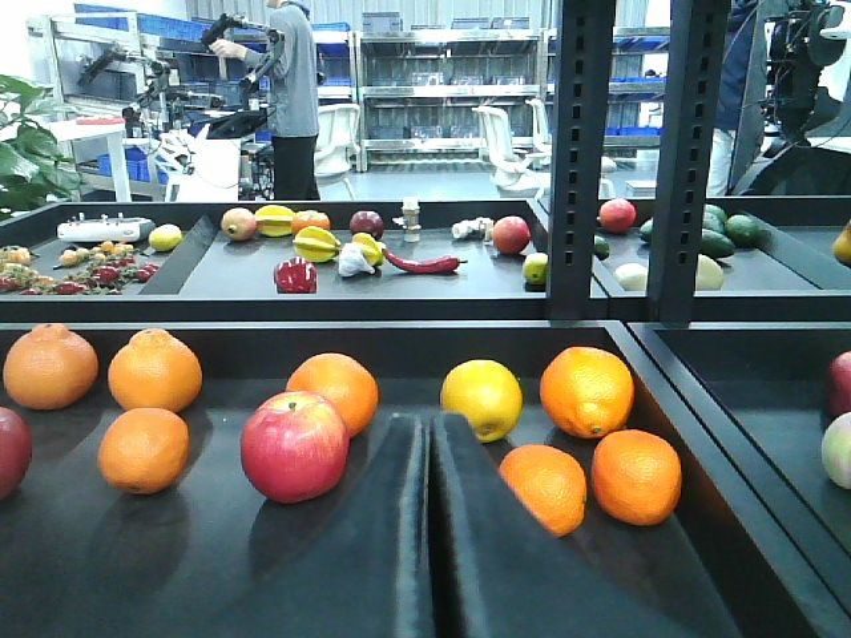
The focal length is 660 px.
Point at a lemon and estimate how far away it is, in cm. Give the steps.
Pixel: (480, 388)
Endpoints: (452, 368), (515, 423)
Size in the image = sqrt((515 - 452)**2 + (423 - 368)**2) = 84 px
True size ~ 8.5 cm
Distance from the camera = focal length * true size / size in the image = 660 * 8.5 / 84 = 66.8 cm
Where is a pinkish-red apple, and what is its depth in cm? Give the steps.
Pixel: (294, 444)
Endpoints: (295, 391), (295, 501)
Size in the image = 501 - 391 = 110 px
True size ~ 9.8 cm
Distance from the camera = focal length * true size / size in the image = 660 * 9.8 / 110 = 58.8 cm
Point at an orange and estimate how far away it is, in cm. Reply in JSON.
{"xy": [51, 364], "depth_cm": 74.1}
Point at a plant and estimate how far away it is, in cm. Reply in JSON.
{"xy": [36, 172], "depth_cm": 221.6}
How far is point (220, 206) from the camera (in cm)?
158.2
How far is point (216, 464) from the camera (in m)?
0.656
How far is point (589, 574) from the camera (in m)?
0.070
